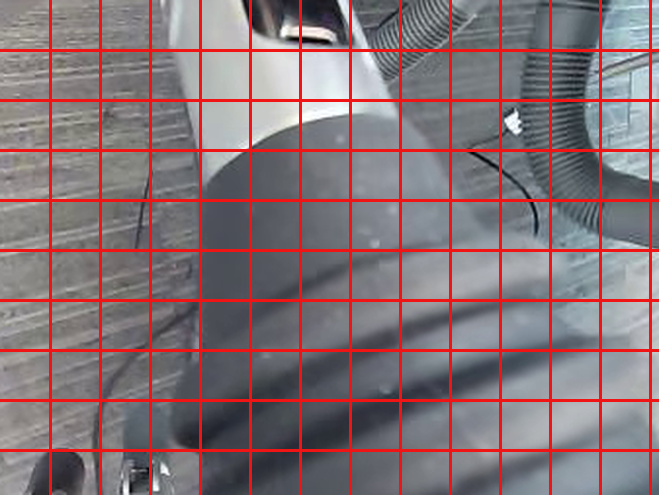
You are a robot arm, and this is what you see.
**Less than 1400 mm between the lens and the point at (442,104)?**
Yes

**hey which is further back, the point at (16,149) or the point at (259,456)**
Between the point at (259,456) and the point at (16,149), the one that lies farther from the camera is the point at (16,149).

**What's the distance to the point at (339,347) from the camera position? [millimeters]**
Relative to the camera, the point at (339,347) sits at a depth of 44 mm.

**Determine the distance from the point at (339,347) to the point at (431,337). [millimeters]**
The Euclidean distance from the point at (339,347) to the point at (431,337) measures 7 mm.

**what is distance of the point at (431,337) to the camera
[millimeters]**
By my estimate, the point at (431,337) is 44 mm from the camera.

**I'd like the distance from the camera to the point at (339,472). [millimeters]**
The point at (339,472) sits 40 mm from the camera.

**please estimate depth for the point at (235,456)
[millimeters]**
The depth of the point at (235,456) is 44 mm.

